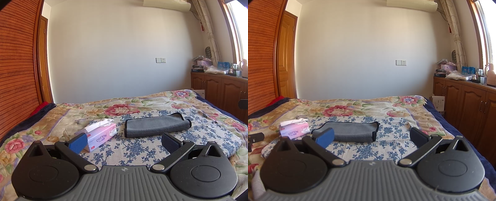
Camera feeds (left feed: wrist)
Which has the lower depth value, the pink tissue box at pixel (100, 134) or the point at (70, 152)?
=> The point at (70, 152).
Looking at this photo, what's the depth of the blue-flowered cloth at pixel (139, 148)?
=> ~14.6 in.
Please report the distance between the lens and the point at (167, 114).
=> ~25.3 in.
